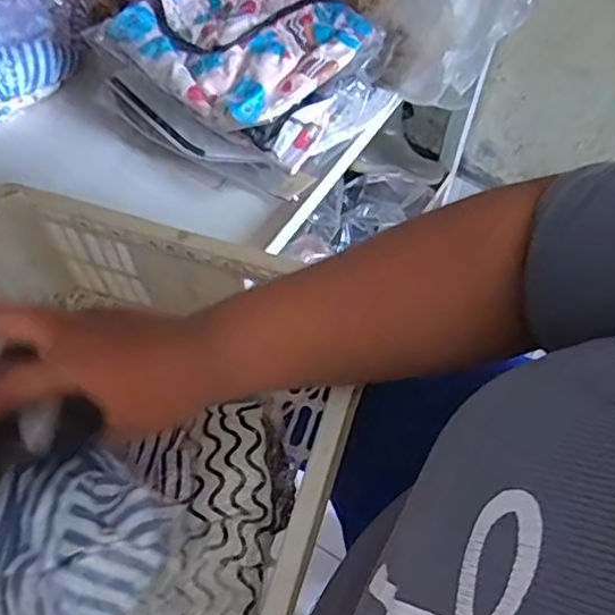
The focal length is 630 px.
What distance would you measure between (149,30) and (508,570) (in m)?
0.659

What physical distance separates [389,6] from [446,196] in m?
0.640

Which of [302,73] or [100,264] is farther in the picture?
[302,73]

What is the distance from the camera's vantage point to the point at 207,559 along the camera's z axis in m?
0.457

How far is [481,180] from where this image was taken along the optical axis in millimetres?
1375

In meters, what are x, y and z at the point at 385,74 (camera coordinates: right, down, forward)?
(0.088, -0.259, 0.735)

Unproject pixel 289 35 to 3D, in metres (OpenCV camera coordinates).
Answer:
(-0.017, -0.275, 0.677)

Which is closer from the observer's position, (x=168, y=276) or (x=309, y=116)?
(x=168, y=276)

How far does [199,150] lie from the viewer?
0.703 m

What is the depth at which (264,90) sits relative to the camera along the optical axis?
65.2 cm

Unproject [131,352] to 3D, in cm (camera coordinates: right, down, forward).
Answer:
(-10.2, 2.7, 37.0)

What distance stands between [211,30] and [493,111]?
2.303 ft

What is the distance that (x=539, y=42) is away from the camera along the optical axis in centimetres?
108.2

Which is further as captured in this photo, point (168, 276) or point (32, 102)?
point (32, 102)

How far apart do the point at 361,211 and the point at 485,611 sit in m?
1.025

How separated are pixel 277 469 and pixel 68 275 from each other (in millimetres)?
264

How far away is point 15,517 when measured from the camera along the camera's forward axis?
0.345 m

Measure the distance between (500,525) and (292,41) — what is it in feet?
1.899

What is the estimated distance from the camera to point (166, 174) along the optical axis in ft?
2.418

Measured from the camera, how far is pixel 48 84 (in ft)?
2.560

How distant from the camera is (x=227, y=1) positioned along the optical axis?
710 millimetres

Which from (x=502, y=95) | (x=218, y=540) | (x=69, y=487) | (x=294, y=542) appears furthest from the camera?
(x=502, y=95)

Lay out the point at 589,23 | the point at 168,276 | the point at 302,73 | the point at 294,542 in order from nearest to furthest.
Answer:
the point at 294,542
the point at 168,276
the point at 302,73
the point at 589,23
